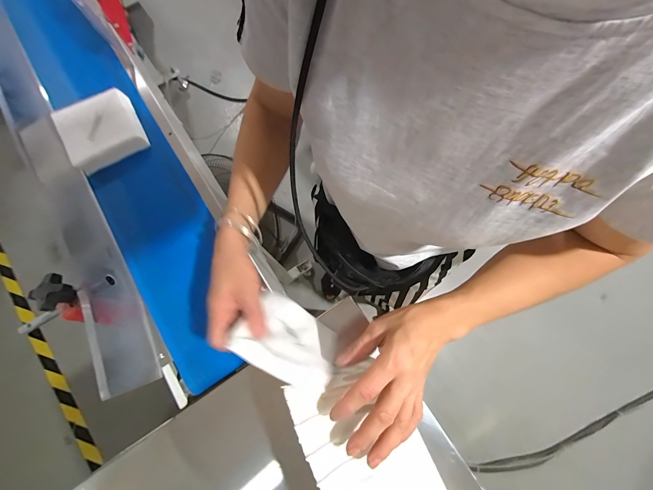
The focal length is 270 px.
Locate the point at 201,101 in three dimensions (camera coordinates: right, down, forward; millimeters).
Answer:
(-682, -784, 1499)

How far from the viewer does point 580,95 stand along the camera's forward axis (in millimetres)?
140

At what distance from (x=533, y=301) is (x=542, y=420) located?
4.563ft

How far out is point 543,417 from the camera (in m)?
1.237

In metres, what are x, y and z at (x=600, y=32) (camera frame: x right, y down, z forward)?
(0.120, -0.093, 0.120)

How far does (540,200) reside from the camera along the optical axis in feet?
0.622

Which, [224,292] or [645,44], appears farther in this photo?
[224,292]

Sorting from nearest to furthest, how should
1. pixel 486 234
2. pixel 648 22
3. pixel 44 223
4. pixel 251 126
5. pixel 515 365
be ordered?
pixel 648 22 < pixel 486 234 < pixel 251 126 < pixel 44 223 < pixel 515 365

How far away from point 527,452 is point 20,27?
205.7 centimetres

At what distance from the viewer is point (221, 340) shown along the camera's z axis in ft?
1.003

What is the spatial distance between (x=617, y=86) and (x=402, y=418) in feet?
0.905

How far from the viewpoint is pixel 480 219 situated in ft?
0.701

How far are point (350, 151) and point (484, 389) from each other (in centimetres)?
155.2

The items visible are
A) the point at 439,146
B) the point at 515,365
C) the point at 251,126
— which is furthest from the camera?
the point at 515,365

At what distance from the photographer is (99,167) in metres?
0.481

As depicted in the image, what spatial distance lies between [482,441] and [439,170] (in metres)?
1.475

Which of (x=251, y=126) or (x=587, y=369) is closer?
(x=251, y=126)

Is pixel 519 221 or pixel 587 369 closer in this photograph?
pixel 519 221

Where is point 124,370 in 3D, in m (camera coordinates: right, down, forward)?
(-0.258, 0.160, 0.350)

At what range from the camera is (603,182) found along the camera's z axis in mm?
164

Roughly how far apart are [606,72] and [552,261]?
0.221 metres

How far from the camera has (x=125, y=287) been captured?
410 mm

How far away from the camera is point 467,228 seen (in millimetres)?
225
